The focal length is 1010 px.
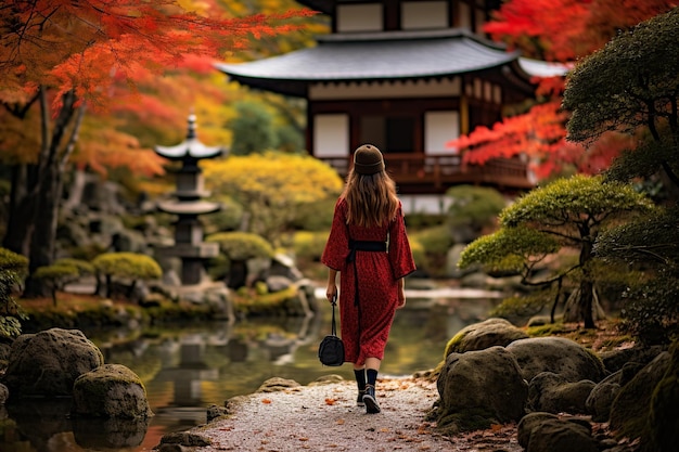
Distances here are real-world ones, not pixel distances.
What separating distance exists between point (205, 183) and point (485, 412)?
1892cm

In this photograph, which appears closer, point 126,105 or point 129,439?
point 129,439

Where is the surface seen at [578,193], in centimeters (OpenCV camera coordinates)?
(234, -32, 989)

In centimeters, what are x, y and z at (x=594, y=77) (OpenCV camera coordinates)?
(190, -111, 753)

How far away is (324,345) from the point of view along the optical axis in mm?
7867

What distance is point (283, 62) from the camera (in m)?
31.6

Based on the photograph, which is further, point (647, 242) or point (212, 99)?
point (212, 99)

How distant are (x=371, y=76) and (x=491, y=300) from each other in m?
9.55

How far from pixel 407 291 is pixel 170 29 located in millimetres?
17489

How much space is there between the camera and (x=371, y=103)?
103 feet

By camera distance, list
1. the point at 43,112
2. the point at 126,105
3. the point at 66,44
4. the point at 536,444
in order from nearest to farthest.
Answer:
the point at 536,444, the point at 66,44, the point at 43,112, the point at 126,105

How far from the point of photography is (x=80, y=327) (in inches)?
659

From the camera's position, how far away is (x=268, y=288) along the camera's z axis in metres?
21.3

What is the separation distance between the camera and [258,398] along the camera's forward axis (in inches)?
344

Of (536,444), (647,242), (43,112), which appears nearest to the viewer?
(536,444)

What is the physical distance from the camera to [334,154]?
31828 millimetres

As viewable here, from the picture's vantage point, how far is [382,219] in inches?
311

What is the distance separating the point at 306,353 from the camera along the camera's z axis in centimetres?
1363

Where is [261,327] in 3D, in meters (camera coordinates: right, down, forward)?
(-1.37, 1.80, 17.83)

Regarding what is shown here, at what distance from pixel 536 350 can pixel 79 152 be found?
15.8 meters

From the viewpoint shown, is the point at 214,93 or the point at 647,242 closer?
the point at 647,242

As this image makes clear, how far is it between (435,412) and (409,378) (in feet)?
8.86

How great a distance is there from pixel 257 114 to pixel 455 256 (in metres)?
10.4
